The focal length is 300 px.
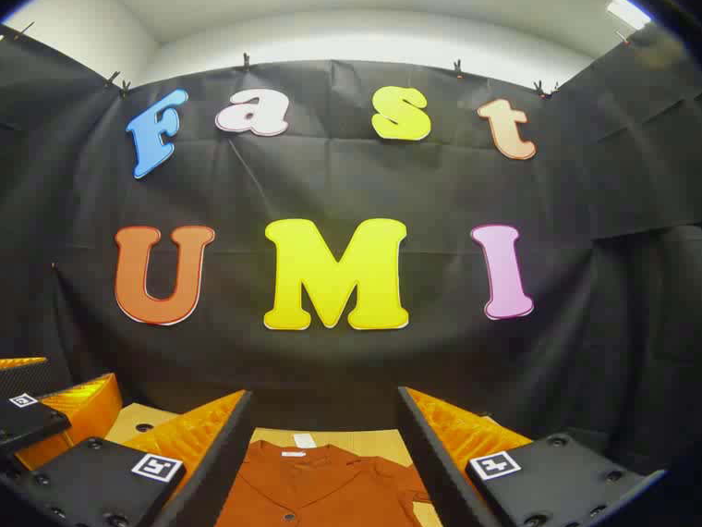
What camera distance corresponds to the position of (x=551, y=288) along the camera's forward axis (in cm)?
78.3

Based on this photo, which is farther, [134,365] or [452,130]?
[452,130]

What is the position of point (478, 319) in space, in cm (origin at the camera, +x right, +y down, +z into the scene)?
(35.2, 17.1, 74.6)

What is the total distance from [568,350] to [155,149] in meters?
1.536

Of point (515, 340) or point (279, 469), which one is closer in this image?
point (279, 469)

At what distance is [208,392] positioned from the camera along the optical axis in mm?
673

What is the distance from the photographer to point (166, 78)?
0.740 m

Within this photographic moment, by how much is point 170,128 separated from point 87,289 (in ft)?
2.102

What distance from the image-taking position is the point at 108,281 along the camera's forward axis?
65.2cm

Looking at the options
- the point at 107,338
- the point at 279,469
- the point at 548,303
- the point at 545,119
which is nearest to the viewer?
the point at 279,469

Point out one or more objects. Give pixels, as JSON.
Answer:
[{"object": "shirt", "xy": [315, 506]}]

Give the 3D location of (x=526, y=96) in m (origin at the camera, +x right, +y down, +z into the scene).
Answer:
(0.767, -0.789, 0.897)

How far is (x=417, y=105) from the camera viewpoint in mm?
850

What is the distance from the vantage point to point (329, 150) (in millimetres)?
799

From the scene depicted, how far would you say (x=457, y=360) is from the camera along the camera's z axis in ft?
2.397

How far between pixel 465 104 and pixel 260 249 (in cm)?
89.6

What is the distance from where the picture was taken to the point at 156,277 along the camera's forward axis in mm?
678

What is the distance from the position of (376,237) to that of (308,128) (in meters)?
0.432
